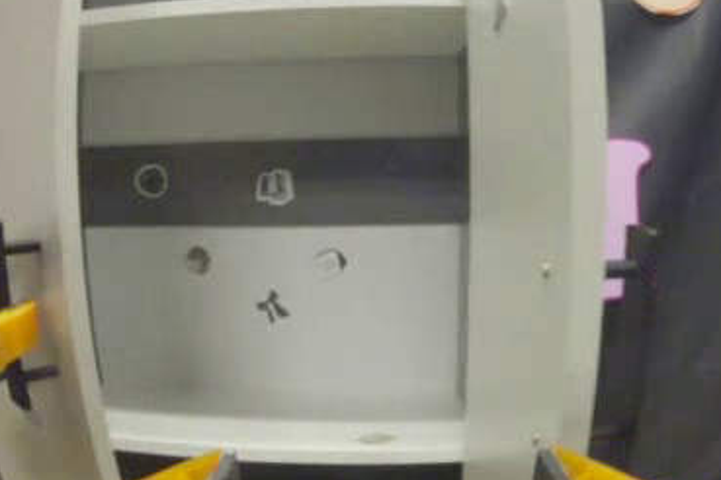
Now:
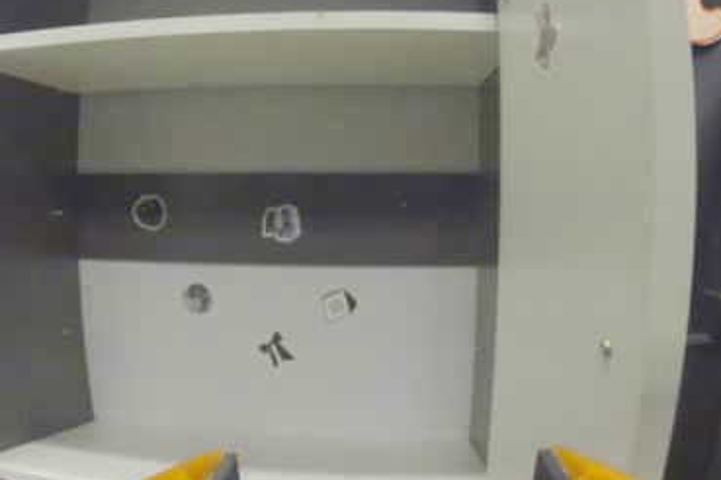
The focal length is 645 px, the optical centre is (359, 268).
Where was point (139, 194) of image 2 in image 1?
[141, 164]
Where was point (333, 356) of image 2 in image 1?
[326, 311]
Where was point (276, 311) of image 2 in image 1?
[272, 270]
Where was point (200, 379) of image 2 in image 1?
[201, 337]
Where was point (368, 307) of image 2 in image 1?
[358, 264]
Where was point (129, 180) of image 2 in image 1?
[132, 151]
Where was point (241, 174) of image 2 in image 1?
[235, 143]
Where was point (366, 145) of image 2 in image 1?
[352, 114]
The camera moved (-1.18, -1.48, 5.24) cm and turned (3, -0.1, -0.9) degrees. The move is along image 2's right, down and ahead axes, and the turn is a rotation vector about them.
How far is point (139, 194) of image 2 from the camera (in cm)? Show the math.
Match in image 1: (141, 164)
Lens distortion: too large to triangulate
Estimated depth ≈ 82.8 cm
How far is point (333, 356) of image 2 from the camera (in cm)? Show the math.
Match in image 1: (326, 311)
Lens distortion: too large to triangulate
Estimated depth ≈ 86.9 cm
